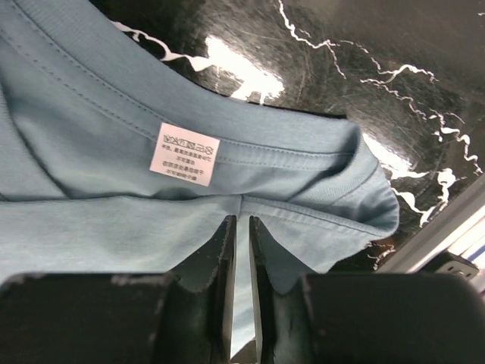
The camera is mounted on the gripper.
(1) Looking at the picture, are the fingertips to the right or to the left of the white care label?
(A) left (B) right
Solution: B
(2) Which way, left or right, should the teal fabric seen at column 86, row 98 be dragged across the image to reach the white care label?
(A) left (B) right
Solution: B
(3) If the white care label is your reference, is the teal fabric seen at column 86, row 98 up or down in this image?
(A) down (B) up
Solution: B
(4) Is a 3.8cm forward movement of the gripper going to undershoot the white care label with the fingertips?
(A) No (B) Yes
Solution: A
(5) Would moving the gripper ahead by 3cm leave its fingertips short of the teal fabric seen at column 86, row 98?
(A) No (B) Yes
Solution: A
